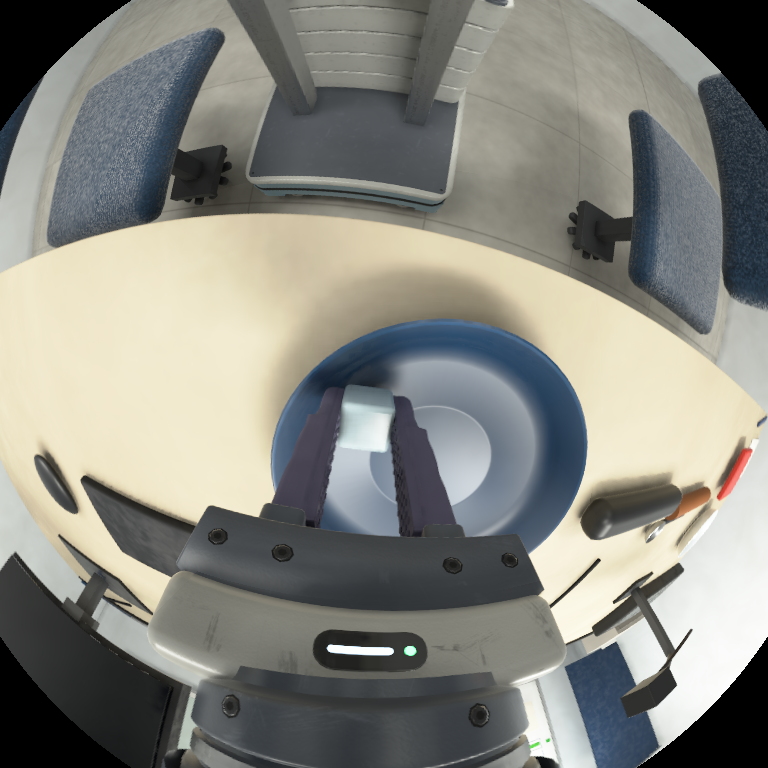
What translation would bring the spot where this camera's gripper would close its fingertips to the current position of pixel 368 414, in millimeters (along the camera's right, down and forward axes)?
(2, 3, -29)

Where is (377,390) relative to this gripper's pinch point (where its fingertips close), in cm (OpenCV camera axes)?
(0.7, -0.9, -1.0)

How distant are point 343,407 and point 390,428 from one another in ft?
0.09

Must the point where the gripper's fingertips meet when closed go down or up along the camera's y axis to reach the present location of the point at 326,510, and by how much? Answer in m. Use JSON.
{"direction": "down", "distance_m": 0.091}

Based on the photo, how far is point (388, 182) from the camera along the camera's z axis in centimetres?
55.9

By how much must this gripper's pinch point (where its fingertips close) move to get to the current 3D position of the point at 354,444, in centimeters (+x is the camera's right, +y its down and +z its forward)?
(-0.6, 2.0, -2.2)

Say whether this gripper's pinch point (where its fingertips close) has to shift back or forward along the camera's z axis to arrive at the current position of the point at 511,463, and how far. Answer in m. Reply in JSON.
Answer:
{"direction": "forward", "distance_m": 0.029}

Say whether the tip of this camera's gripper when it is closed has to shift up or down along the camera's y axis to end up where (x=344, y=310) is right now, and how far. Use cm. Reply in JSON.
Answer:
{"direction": "up", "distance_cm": 6.0}

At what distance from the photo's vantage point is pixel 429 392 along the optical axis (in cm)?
18.8

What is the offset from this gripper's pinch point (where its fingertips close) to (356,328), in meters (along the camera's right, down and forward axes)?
(-0.008, -0.049, 0.013)

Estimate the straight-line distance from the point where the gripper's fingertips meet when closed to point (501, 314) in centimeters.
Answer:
11.2

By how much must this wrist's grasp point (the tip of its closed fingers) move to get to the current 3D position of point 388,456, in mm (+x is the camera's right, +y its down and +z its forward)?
(14, 43, 39)

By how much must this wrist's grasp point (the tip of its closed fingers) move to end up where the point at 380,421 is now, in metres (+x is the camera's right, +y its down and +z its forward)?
(0.008, 0.007, -0.027)

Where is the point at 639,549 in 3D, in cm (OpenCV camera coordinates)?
(61.7, 39.9, 37.5)

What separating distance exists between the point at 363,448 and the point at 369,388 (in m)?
0.04

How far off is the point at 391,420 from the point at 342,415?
0.03 m

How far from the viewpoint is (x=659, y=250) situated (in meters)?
0.32

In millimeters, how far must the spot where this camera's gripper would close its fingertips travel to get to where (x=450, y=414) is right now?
65

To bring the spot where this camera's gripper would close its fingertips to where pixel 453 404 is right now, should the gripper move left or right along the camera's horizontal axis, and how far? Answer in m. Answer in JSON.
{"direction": "right", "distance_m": 0.059}

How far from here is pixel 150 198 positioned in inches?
10.97
